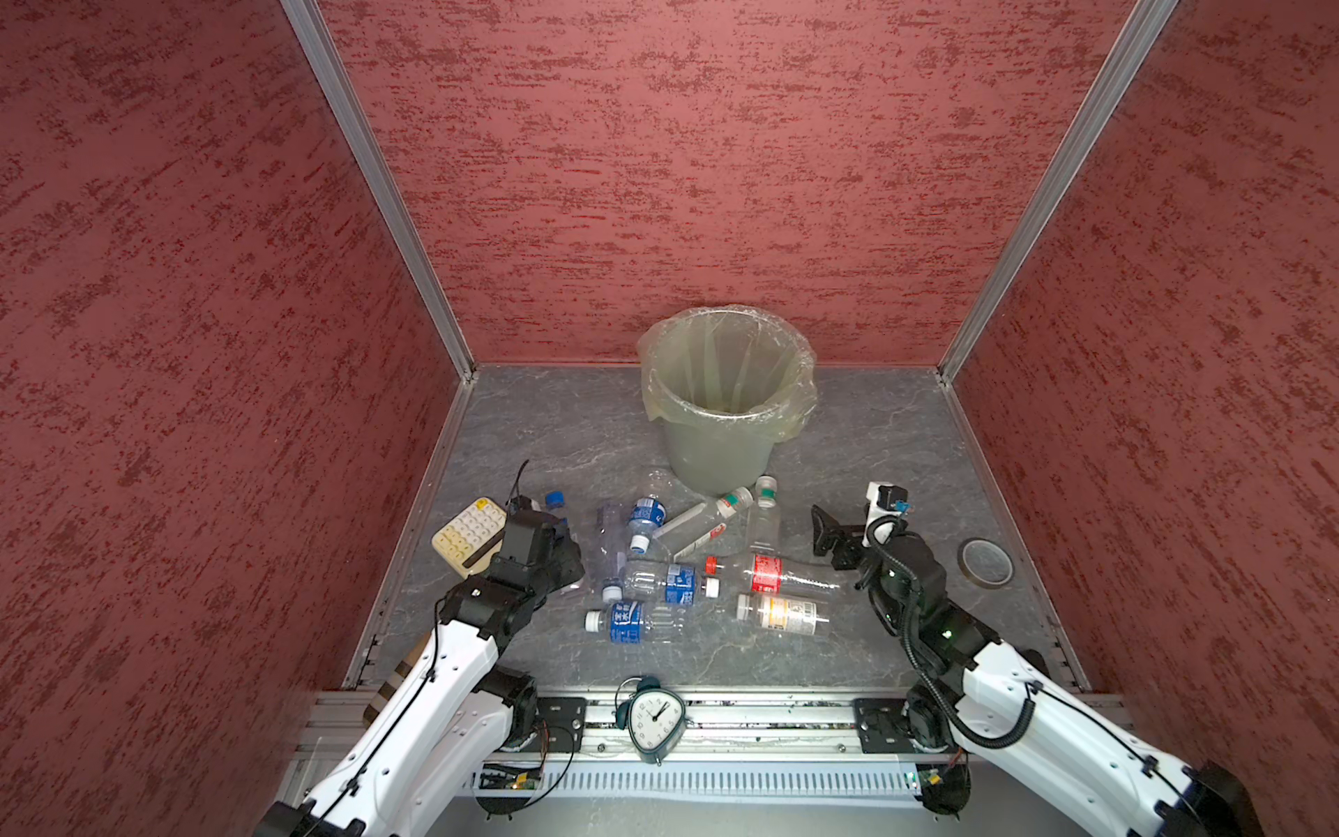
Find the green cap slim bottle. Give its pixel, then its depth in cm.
(699, 521), 96.7 cm
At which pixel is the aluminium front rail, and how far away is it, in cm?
(727, 749), 74.8 cm
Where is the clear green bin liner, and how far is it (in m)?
(754, 367), 0.979 m
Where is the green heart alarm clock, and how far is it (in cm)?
(653, 715), 73.2 cm
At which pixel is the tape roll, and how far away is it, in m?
(984, 559), 0.936 m
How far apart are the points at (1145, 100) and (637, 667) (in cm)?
115.4
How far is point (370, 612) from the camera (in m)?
0.918
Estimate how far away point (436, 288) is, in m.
1.087
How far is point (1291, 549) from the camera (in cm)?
56.1
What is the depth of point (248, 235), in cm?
64.8
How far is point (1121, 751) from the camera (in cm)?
46.7
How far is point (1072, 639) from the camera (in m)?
0.887
